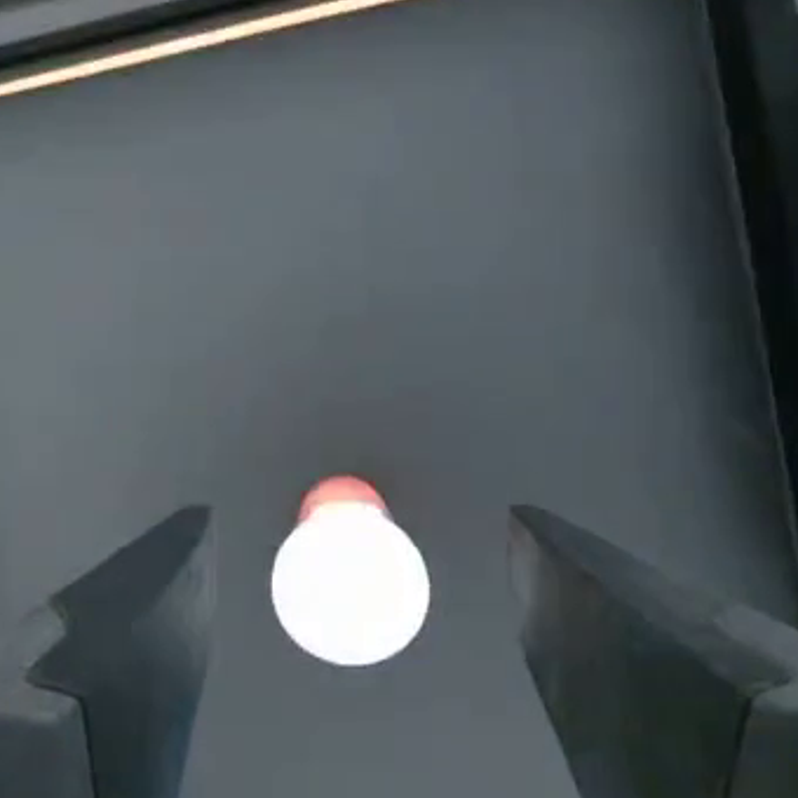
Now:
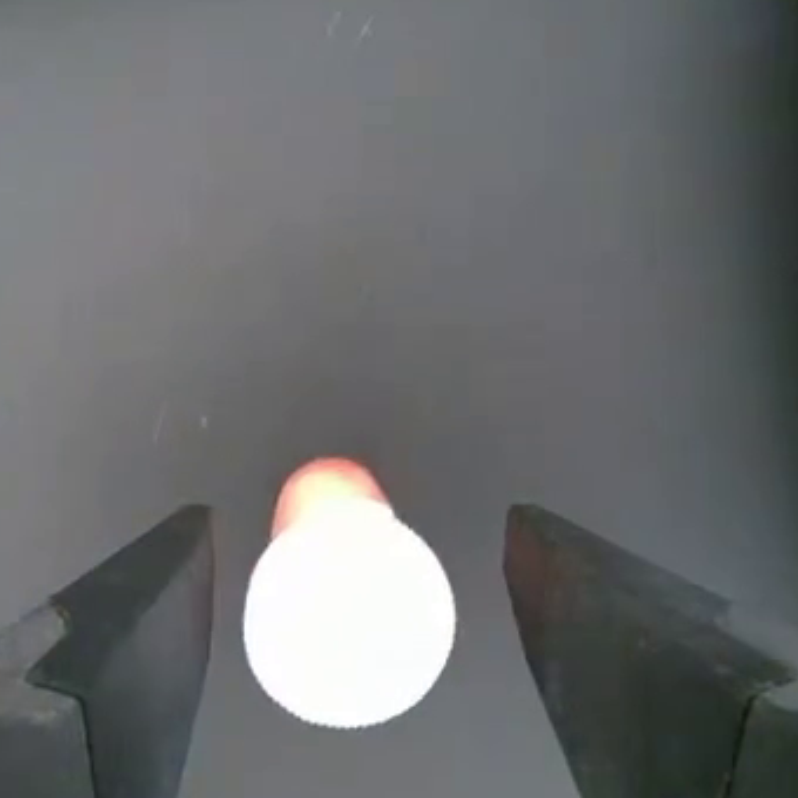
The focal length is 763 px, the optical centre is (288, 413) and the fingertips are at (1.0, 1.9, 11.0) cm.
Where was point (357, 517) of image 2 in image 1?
[355, 512]
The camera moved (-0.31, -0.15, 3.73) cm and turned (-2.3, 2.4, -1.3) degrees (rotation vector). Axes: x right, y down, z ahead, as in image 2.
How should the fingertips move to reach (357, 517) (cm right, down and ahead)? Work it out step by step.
Same point in image 1: (355, 512)
Lens distortion: small
Corrected for the turn = (355, 512) rotated by (2.3, -2.4, 1.3) degrees = (321, 482)
Shift in x = 321 - 357 = -36 px
Pixels from centre = 321 - 288 = 33 px
Depth = (focal length * move right - pixels from centre * move ahead) / shift = (763 * (-0.31) - 33 * 3.73) / (-36) = (-236.53 - 123.09) / (-36) = -359.62 / (-36) = 10.0 cm
Right of the camera = (x - centre x) * depth / focal length = (357 - 288) * 10.0 / 763 = 0.9 cm
Down from the camera = (y - centre y) * depth / focal length = (517 - 413) * 10.0 / 763 = 1.4 cm
From the fingertips = (right, down, depth) - fingertips = (0.9, 1.4, 10.0) - (1.0, 1.9, 11.0) = (-0.1, -0.5, -1.0) cm
Between the fingers? yes
